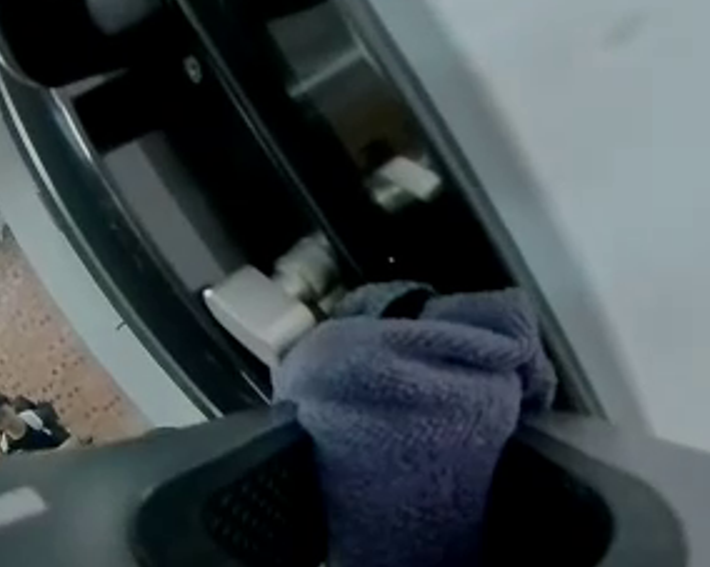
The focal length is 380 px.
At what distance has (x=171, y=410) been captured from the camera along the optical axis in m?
2.33

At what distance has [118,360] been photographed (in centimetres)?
224.0

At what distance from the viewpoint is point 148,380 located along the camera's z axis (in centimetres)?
229.5

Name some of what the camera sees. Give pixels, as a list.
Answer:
- blue cloth (418, 425)

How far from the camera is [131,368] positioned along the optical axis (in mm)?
2260
